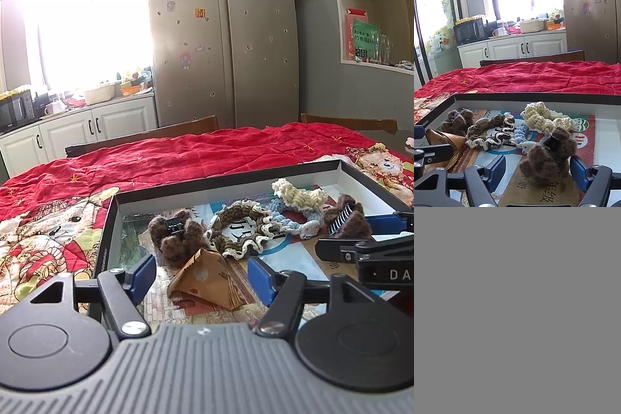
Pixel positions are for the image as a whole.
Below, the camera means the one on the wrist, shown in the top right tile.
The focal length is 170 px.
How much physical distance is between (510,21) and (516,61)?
1.503m

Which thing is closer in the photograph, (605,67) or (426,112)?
(426,112)

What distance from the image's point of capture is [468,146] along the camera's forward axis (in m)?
0.232

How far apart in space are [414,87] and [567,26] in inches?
94.38

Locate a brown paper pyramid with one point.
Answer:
(447, 142)

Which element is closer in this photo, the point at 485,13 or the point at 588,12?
the point at 588,12

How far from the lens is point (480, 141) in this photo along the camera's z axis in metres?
0.210

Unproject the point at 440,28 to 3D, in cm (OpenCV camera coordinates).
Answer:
(-100.0, -95.9, 190.3)

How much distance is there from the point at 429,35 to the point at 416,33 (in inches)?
9.07

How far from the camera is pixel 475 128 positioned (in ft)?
0.790

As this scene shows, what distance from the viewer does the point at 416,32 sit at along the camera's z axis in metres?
1.523

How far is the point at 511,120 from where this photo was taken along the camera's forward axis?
23.5 centimetres

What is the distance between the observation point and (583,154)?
0.582 feet

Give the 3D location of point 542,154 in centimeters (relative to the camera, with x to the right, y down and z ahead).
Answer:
(1.9, 3.8, 12.3)

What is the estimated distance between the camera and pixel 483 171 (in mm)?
96

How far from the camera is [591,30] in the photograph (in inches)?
43.50

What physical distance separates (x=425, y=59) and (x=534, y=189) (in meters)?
1.961

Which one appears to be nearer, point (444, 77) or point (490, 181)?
point (490, 181)

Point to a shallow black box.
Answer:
(539, 97)
